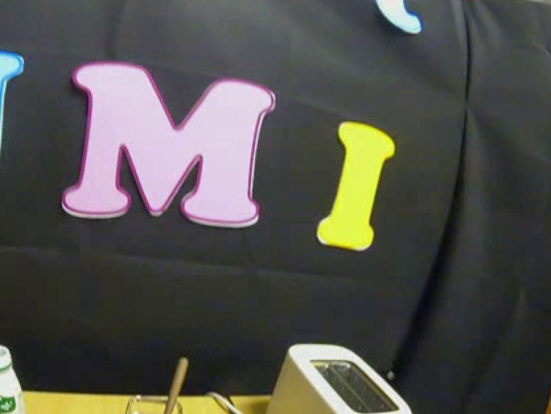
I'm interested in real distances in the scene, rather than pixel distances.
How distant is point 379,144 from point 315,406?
624 millimetres

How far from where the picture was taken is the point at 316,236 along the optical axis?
864 mm

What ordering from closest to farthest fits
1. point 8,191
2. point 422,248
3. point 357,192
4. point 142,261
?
point 8,191, point 142,261, point 357,192, point 422,248

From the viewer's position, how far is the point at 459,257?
950mm

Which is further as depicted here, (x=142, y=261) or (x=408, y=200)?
(x=408, y=200)

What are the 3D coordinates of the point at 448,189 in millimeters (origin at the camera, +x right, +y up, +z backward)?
(454, 78, -1044)

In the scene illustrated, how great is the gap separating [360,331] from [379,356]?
10.7 centimetres

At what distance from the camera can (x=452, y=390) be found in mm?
910

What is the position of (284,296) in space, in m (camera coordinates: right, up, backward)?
(0.021, -0.201, -0.839)

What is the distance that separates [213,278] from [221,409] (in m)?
0.275

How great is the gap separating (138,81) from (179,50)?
0.343 ft

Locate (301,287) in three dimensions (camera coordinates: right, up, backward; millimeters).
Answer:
(56, -181, -853)

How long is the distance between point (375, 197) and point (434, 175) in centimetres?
22.2

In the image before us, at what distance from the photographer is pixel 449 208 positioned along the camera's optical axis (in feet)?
3.451

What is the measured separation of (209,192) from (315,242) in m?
0.247

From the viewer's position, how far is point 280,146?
0.817 meters

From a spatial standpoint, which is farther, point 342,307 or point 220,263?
point 342,307

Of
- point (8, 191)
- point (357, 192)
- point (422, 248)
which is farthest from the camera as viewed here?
point (422, 248)

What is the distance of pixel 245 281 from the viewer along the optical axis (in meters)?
0.805

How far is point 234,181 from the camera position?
0.781 meters

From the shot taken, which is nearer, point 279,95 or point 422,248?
point 279,95

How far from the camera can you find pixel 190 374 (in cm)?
76.8

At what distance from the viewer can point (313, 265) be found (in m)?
0.863
